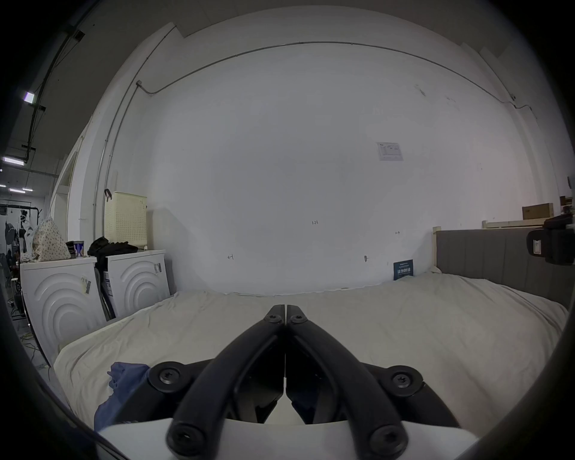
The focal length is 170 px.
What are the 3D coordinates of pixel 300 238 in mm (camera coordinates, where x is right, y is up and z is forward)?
(85, -54, 1164)

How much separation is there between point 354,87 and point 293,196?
3.986ft

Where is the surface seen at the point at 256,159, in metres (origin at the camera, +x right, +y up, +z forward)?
(-0.235, 0.545, 1.210)

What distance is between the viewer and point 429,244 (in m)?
1.037

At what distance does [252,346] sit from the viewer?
2.52 inches

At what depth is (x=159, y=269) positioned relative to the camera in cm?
109.1

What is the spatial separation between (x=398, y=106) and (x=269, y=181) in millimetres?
1398

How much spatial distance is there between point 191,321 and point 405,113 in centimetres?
217.3

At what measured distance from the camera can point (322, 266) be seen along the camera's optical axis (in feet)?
3.743

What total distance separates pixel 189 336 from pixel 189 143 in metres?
1.562

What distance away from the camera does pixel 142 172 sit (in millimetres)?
1386

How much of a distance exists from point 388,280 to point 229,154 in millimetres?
1563

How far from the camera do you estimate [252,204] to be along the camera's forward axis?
1209mm

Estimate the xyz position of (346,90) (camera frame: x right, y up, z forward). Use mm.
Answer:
(529, 1263, 1135)

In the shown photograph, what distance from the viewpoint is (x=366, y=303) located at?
29.48 inches

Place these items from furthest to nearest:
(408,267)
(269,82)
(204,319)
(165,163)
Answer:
(165,163) → (269,82) → (408,267) → (204,319)

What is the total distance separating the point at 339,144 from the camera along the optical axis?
3.747 feet

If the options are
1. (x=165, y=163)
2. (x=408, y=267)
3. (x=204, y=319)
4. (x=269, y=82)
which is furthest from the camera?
(x=165, y=163)

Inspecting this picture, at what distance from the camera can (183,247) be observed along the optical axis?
1288 millimetres

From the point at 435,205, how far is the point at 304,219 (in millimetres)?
1104

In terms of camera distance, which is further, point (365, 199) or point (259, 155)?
point (259, 155)

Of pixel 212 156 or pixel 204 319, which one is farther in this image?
pixel 212 156

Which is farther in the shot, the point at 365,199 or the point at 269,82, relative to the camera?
the point at 269,82
